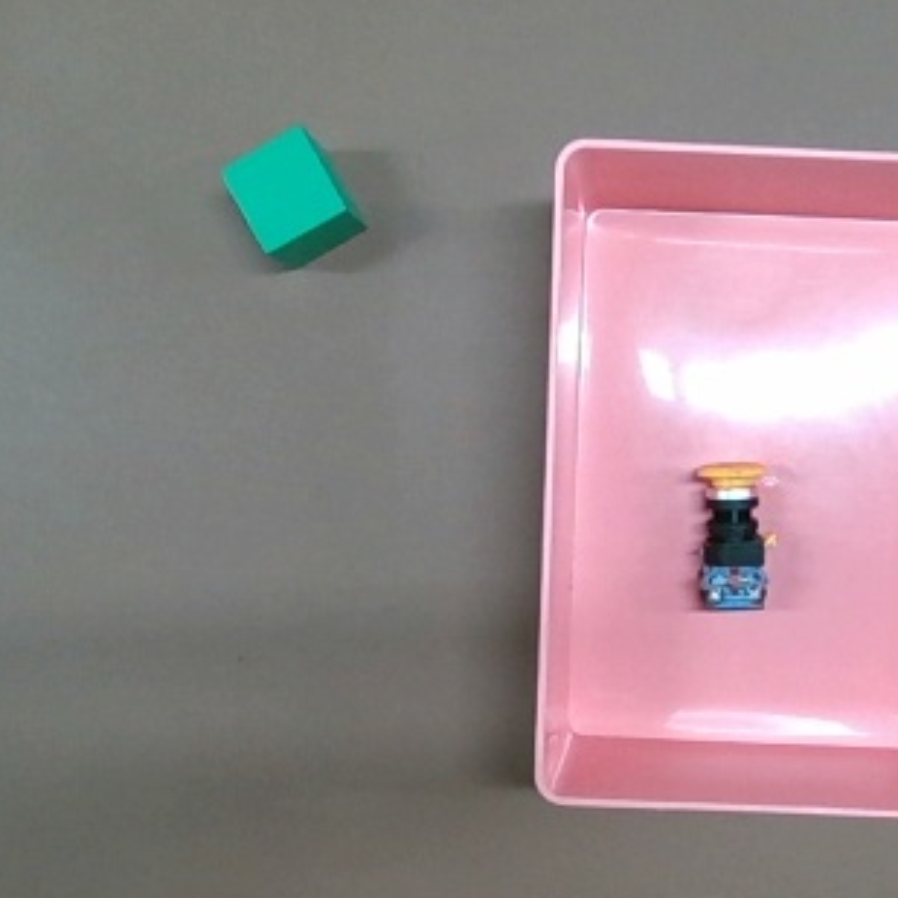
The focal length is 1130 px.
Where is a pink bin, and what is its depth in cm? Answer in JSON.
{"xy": [832, 318], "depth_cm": 62.1}
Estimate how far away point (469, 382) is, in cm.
63.1
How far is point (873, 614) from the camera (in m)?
0.643
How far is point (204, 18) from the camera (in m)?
0.608
